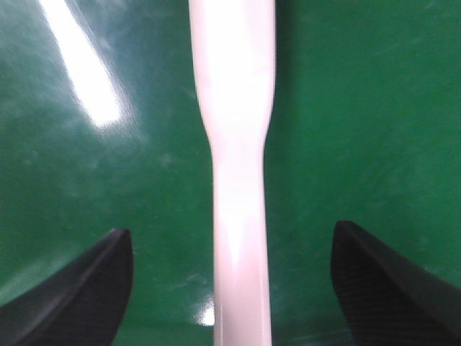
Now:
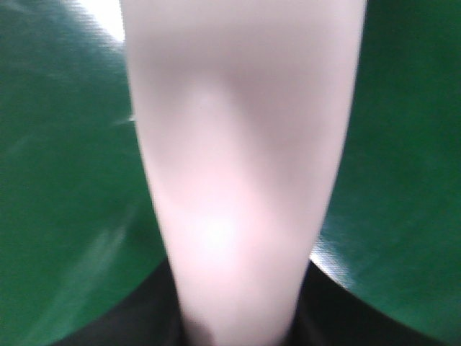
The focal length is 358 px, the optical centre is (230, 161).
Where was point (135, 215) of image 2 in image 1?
[117, 183]
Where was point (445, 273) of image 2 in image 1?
[314, 259]
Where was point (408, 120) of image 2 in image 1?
[297, 150]
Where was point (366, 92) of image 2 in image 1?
[276, 129]
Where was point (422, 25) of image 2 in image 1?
[307, 99]
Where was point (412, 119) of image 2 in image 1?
[299, 150]
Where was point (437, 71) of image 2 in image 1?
[314, 125]
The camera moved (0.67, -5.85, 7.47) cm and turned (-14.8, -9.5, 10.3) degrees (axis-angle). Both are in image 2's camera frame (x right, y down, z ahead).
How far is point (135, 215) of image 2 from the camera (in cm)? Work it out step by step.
Same point in image 1: (117, 183)
Lens distortion: small
Without the rotation = (117, 183) rotated by (14.8, 9.5, -10.3) degrees = (176, 105)
Shift in y = 105 − 215 = -110 px
Pixels from centre = 105 − 161 = -56 px
Depth = (focal length × move down − pixels from centre × move ahead) / shift = (358 × (-5.85) − (-56) × 7.47) / (-110) = (-2094.3 − (-418.32)) / (-110) = -1675.98 / (-110) = 15.2 cm
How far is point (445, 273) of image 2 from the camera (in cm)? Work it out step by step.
Same point in image 1: (314, 259)
Lens distortion: small
Without the rotation = (314, 259) rotated by (14.8, 9.5, -10.3) degrees = (385, 145)
Shift in y = 145 − 273 = -128 px
Pixels from centre = 145 − 161 = -16 px
Depth = (focal length × move down − pixels from centre × move ahead) / shift = (358 × (-5.85) − (-16) × 7.47) / (-128) = (-2094.3 − (-119.52)) / (-128) = -1974.78 / (-128) = 15.4 cm
